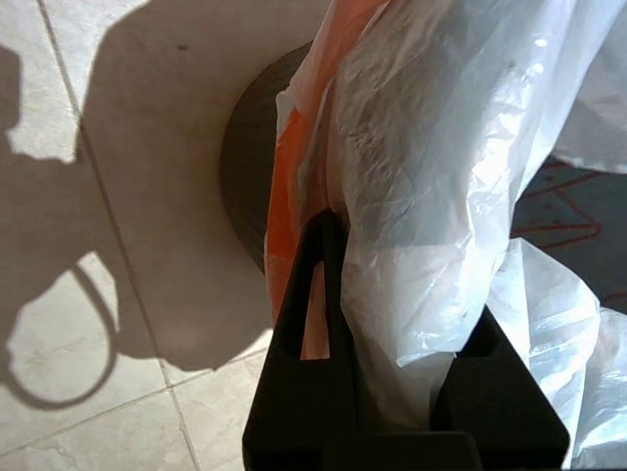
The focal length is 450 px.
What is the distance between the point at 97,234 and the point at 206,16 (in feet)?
0.556

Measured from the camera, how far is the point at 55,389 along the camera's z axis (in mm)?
330

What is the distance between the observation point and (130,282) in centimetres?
33.6

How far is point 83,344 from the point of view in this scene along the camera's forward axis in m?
0.331

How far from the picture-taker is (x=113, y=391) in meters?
0.350

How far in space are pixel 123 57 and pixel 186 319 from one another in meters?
0.196

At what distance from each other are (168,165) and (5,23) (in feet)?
0.396

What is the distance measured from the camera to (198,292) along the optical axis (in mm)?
361

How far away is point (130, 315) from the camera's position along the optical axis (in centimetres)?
34.1

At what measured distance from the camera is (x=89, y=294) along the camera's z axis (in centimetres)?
32.5

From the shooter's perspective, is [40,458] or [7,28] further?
[40,458]

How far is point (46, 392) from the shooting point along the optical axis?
32.8 centimetres

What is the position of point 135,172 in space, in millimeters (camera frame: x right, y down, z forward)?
(-124, -44, 318)

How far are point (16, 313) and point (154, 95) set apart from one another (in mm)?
175

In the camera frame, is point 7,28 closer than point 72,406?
Yes

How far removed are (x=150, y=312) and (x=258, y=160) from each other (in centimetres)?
14.6

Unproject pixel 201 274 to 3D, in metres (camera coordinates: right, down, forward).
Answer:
(-0.088, 0.031, 0.359)

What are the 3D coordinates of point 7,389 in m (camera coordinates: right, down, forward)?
(-0.214, 0.107, 0.316)

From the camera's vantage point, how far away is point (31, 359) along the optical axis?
1.044ft
